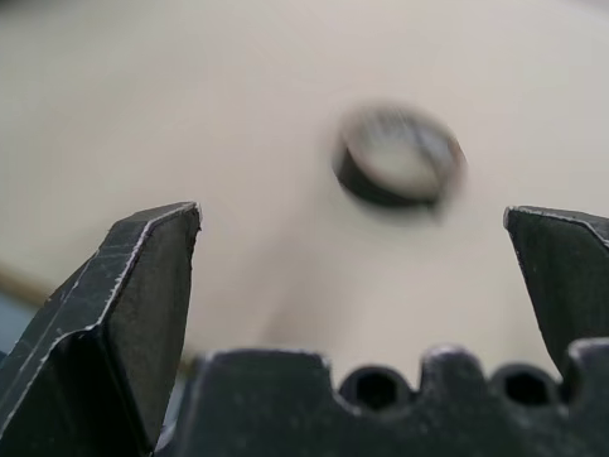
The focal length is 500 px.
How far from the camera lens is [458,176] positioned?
213mm

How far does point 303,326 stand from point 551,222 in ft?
0.281

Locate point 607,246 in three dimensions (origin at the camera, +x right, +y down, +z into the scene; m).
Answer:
(0.044, 0.003, 0.070)

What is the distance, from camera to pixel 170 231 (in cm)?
8.6

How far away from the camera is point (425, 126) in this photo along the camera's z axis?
0.215m

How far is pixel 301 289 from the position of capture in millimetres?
161

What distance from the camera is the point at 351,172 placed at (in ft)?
0.642

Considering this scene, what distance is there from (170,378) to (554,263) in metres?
0.067

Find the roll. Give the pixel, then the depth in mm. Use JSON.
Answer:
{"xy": [401, 158], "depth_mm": 207}

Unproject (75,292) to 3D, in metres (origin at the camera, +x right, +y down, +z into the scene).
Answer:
(-0.029, 0.008, 0.064)

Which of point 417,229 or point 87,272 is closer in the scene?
point 87,272

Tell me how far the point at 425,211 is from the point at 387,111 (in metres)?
0.063

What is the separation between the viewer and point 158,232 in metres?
0.078

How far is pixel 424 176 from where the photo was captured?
0.656 feet

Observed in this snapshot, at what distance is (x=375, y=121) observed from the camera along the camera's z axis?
0.726 ft

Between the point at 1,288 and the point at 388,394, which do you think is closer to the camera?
the point at 388,394

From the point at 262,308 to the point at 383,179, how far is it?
7.3 centimetres

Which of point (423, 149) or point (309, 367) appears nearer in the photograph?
point (309, 367)
